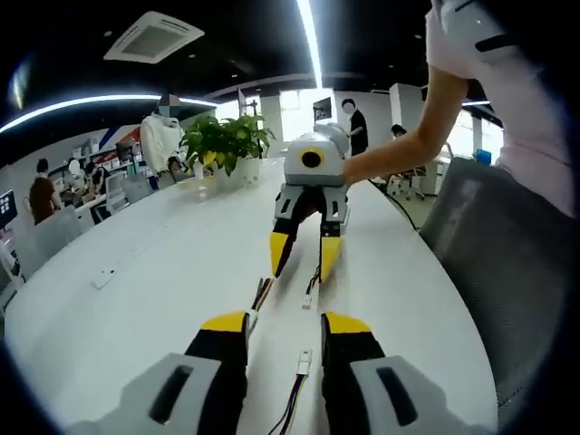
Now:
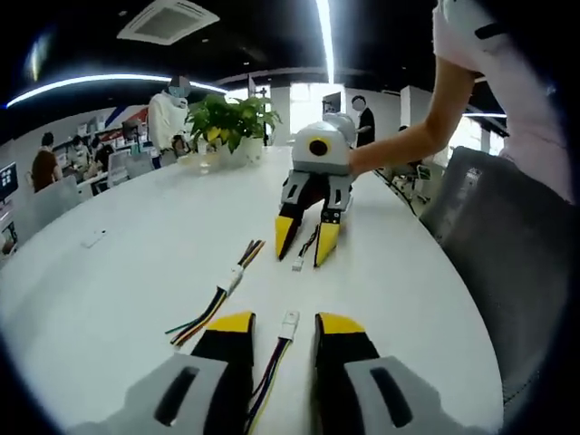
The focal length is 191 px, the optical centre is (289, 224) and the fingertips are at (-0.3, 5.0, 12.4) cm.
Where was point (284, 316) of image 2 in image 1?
[299, 355]
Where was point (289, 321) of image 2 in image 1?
[304, 359]
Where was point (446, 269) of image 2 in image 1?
[444, 283]
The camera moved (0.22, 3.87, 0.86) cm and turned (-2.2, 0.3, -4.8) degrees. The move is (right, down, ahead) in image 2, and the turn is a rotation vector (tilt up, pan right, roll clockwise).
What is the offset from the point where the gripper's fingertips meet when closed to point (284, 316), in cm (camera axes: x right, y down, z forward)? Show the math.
In image 1: (299, 355)
Lens distortion: too large to triangulate
Estimated depth ≈ 13.8 cm
Right of the camera ≈ -0.4 cm
Down from the camera ≈ 7.2 cm
From the fingertips = (right, down, depth) - fingertips = (-0.4, 7.2, 13.8) - (-0.3, 5.0, 12.4) = (-0.1, 2.2, 1.4) cm
Between the fingers? no
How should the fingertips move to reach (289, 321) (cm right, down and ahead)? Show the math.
In image 1: (304, 359)
Lens distortion: too large to triangulate
Estimated depth ≈ 13.1 cm
Right of the camera ≈ 0.0 cm
Down from the camera ≈ 7.3 cm
From the fingertips = (right, down, depth) - fingertips = (0.0, 7.3, 13.1) - (-0.3, 5.0, 12.4) = (0.3, 2.3, 0.7) cm
Between the fingers? no
